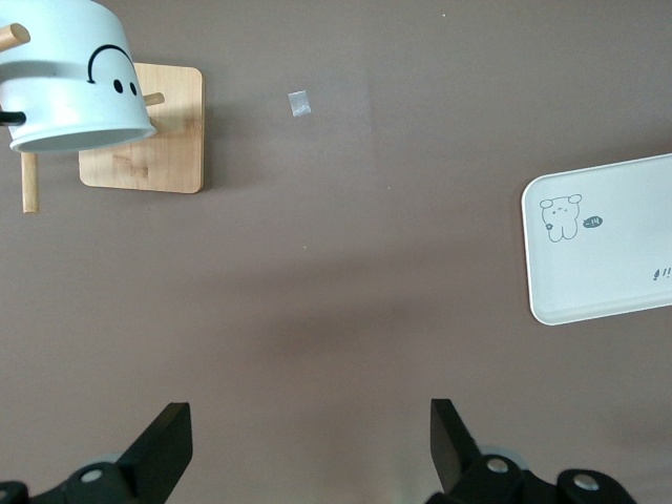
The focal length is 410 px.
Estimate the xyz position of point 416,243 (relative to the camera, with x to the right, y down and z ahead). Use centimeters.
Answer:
(10.8, -1.9, 57.2)

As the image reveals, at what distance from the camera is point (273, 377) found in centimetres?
60.6

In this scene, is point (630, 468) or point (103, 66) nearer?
point (103, 66)

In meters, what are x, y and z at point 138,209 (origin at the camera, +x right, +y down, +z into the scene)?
(-0.277, -0.065, 0.558)

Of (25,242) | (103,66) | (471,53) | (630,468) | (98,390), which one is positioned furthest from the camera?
(630,468)

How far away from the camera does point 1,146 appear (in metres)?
0.538

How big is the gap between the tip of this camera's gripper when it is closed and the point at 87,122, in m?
0.240

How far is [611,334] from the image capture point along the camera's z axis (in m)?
0.603

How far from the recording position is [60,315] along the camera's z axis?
583 millimetres

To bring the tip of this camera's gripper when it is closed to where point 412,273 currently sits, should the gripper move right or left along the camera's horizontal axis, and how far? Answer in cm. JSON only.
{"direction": "right", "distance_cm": 11.4}

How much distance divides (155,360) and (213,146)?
0.323 metres

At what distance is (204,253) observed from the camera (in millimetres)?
570

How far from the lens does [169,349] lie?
59.5 cm

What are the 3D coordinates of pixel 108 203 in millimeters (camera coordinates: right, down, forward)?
(-317, -73, 555)

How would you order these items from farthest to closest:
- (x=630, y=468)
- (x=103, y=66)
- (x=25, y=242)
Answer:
(x=630, y=468), (x=25, y=242), (x=103, y=66)

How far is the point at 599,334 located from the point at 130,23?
0.778 meters

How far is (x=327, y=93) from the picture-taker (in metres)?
0.533

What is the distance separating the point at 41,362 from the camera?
23.46 inches

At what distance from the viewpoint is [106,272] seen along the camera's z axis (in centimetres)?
57.3

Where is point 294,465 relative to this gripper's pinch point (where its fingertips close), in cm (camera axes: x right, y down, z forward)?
(-6.0, 26.6, 47.1)

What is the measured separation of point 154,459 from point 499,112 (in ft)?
1.838

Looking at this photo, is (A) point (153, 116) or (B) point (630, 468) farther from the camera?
(B) point (630, 468)

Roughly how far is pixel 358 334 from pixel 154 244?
316mm

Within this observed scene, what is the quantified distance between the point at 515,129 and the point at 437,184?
12.6 cm

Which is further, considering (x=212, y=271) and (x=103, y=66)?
(x=212, y=271)

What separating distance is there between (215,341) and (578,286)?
533 millimetres

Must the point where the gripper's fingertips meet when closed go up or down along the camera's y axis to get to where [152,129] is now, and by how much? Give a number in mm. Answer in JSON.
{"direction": "up", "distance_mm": 160}
